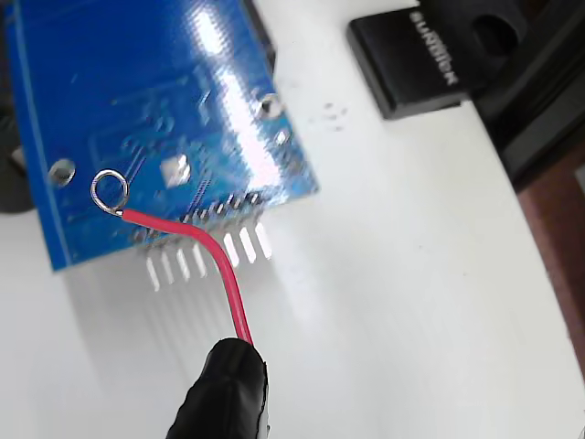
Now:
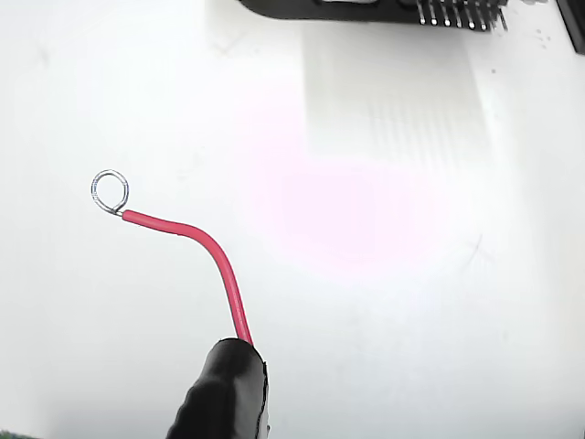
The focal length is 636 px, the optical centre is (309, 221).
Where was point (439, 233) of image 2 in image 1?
out of view
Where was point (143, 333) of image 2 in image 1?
out of view
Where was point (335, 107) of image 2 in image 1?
[96, 335]
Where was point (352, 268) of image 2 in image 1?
out of view
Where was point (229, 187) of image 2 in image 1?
out of view
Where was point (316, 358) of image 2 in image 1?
out of view
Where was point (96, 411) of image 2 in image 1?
out of view
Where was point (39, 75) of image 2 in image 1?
out of view
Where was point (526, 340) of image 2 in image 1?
out of view
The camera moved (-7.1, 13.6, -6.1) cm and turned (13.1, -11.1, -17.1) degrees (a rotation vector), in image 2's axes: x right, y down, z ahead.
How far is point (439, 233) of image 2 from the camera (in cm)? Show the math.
Match in image 1: out of view, so can't triangulate
Depth by eye ≈ 27.5 cm
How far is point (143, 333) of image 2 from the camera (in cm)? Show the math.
Match in image 1: out of view, so can't triangulate
Depth by eye ≈ 24.8 cm
